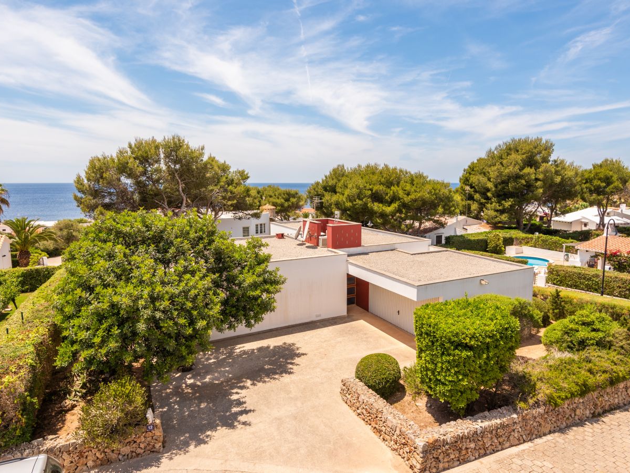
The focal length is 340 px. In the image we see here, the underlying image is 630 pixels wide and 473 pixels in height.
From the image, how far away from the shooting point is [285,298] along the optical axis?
747 inches

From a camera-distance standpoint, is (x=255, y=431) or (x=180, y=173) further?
(x=180, y=173)

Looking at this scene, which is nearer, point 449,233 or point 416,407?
point 416,407

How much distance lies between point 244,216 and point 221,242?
1120 inches

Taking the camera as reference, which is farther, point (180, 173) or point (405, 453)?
point (180, 173)

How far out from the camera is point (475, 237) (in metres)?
42.3

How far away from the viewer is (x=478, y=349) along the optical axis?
1000 centimetres

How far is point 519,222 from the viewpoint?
48.6 m

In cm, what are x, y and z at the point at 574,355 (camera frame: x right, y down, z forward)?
(1041, 478, 1390)

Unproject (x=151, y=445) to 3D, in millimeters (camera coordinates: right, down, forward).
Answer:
(-4747, 6090, 9962)

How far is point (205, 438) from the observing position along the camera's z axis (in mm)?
10615

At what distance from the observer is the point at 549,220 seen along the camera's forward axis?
180 feet

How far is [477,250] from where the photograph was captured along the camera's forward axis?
4072 cm

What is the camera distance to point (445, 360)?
10216mm

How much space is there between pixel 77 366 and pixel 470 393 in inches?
461

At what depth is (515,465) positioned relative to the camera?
9741 millimetres

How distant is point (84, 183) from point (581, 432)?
41.1m

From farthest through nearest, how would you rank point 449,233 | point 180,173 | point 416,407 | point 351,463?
point 449,233, point 180,173, point 416,407, point 351,463

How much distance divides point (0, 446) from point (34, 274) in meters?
22.8

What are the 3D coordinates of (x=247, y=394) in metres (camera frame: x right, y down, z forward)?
(-2.56, 5.98, 13.01)

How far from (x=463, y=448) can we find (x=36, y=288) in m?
31.7

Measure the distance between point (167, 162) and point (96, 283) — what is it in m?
27.6

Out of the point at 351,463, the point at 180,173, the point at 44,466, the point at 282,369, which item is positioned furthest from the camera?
the point at 180,173
